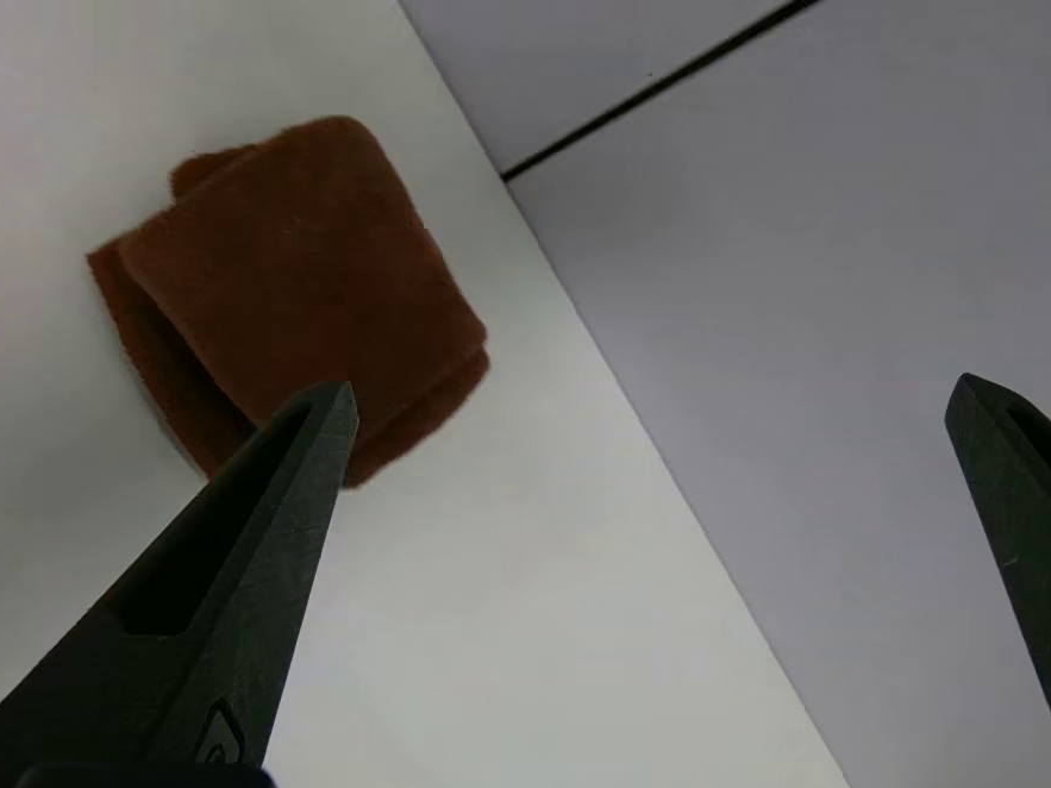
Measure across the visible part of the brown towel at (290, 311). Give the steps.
True span ≈ 9.2 cm
Endpoints: (150, 392), (427, 233)
Span in pixels = √((427 - 150)² + (392 - 233)²) = 319 px
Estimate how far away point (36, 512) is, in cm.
21.6
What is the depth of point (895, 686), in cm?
32.0
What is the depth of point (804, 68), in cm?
18.2
